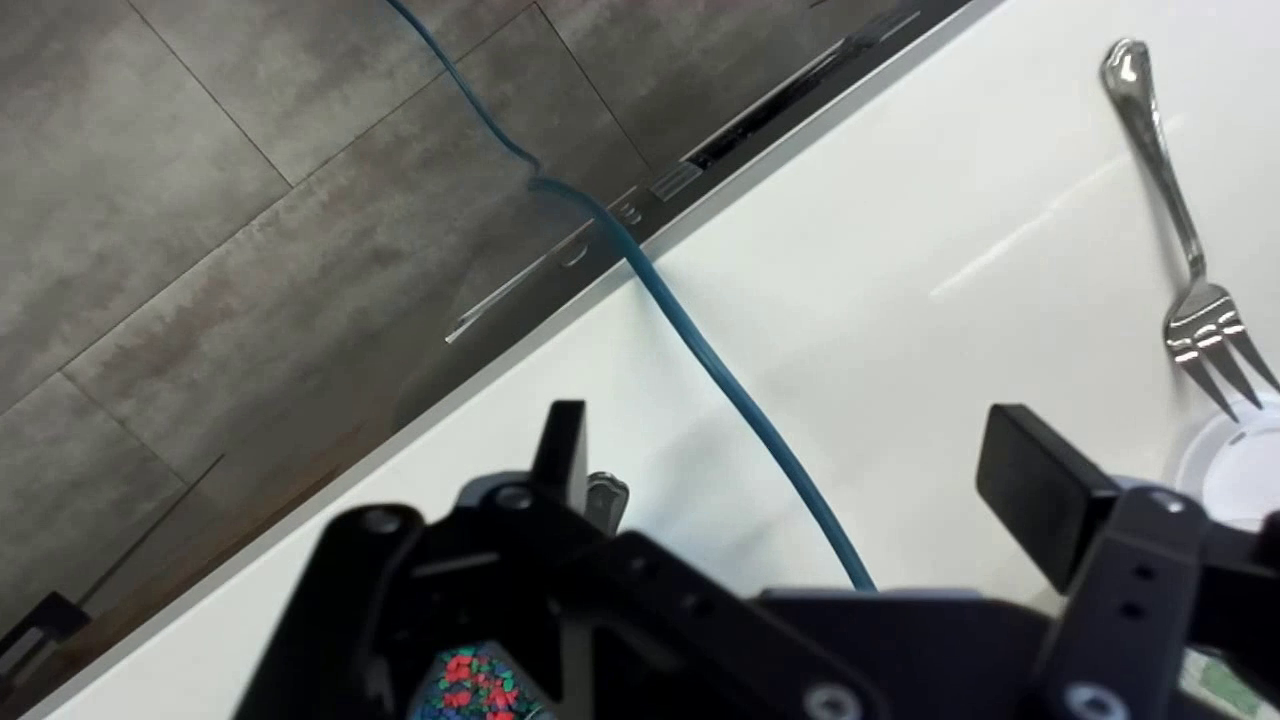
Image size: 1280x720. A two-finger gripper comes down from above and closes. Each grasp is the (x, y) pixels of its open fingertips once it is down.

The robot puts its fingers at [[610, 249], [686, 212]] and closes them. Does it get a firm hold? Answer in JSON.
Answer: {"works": false, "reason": "misses"}

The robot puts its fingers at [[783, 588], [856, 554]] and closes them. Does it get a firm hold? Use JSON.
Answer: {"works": false, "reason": "off_balance"}

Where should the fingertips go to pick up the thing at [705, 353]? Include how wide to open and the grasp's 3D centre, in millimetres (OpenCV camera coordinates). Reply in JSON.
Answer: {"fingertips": [[720, 424], [772, 388]], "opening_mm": 30, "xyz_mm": [48, 22, 349]}

